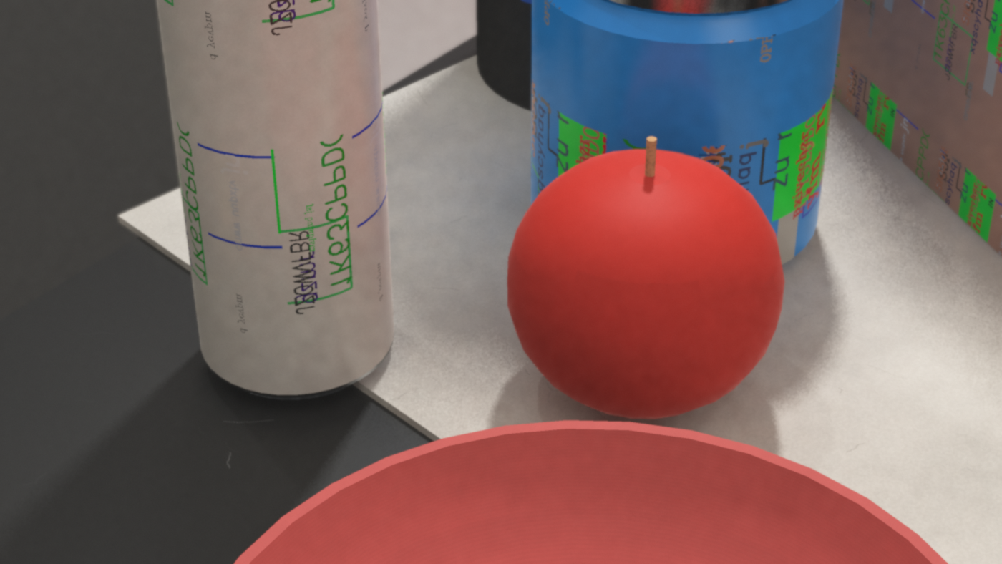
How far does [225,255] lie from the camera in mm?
446

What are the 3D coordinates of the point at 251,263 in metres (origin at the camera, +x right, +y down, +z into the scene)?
(-0.062, -0.005, 0.444)

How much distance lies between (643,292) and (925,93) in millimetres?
169

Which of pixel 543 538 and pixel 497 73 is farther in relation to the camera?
pixel 497 73

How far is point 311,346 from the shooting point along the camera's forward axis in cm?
45.9

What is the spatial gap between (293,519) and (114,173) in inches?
27.21

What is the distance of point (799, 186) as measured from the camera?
50.2cm

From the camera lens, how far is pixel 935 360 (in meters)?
0.49

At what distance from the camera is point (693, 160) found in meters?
0.45

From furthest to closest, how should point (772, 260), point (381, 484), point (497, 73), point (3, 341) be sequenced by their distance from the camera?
1. point (497, 73)
2. point (3, 341)
3. point (772, 260)
4. point (381, 484)

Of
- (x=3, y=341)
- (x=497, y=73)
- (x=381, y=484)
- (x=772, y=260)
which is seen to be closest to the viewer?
(x=381, y=484)

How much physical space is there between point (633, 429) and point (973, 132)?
7.13 inches

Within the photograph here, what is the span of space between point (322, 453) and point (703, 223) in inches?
4.55

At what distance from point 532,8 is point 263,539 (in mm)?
190

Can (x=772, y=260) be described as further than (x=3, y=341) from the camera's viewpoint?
No

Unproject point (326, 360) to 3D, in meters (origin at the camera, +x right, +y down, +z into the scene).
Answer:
(-0.046, 0.020, 0.463)

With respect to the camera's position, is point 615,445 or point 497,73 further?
point 497,73

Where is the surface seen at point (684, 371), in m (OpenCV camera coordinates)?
(0.045, 0.022, 0.432)

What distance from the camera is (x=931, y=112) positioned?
1.796ft

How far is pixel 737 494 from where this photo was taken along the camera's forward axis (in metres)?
0.40

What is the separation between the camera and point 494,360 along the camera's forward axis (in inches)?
19.18

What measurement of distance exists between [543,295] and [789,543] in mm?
88

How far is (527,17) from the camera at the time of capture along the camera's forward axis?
581 millimetres
